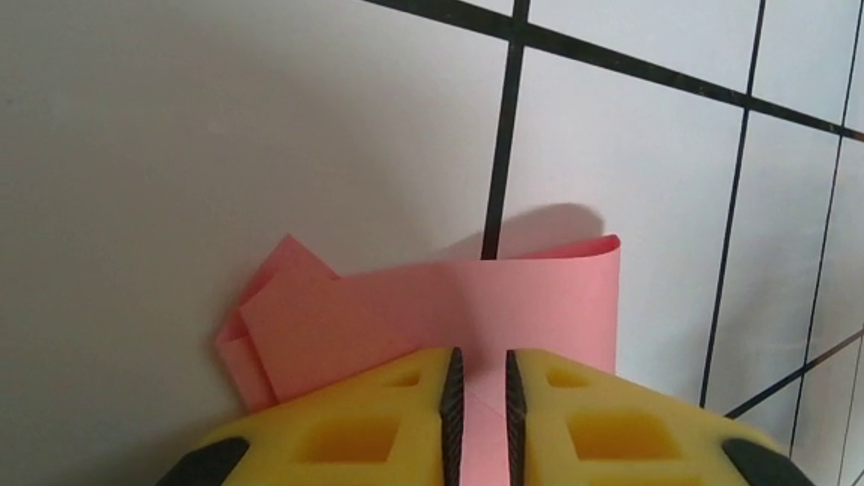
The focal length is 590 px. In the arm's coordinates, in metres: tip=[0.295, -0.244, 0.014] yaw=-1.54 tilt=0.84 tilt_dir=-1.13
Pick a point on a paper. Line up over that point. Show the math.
Paper: pixel (307, 328)
Going straight down, the gripper lands at: (462, 363)
Gap right in the image ≈ -0.027 m
Gap up in the image ≈ 0.014 m
Image right, in the arm's axes = (cos(yaw), sin(yaw)) = (cos(-1.54), sin(-1.54)) = (0.031, -1.000)
Image up, in the arm's axes = (-sin(yaw), cos(yaw)) = (1.000, 0.031)
Move = gap right × image right + gap up × image up = -0.027 × (0.031, -1.000) + 0.014 × (1.000, 0.031) = (0.013, 0.027) m
Target = tip + move = (0.295, -0.244) + (0.013, 0.027) = (0.308, -0.217) m
Length of the move = √(0.013² + 0.027²) = 0.030 m
Lined up already (within 0.02 m)? 0.030 ≥ 0.02, so no
